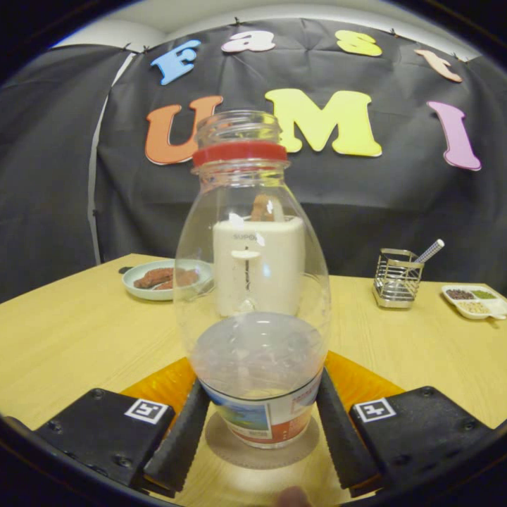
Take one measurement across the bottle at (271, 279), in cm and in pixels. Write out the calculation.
True span ≈ 5.8 cm
Edges: (174, 279), (328, 279)
Span in pixels = 328 − 174 = 154 px
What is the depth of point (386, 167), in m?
0.51
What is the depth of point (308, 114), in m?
0.54
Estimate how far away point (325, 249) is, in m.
0.60
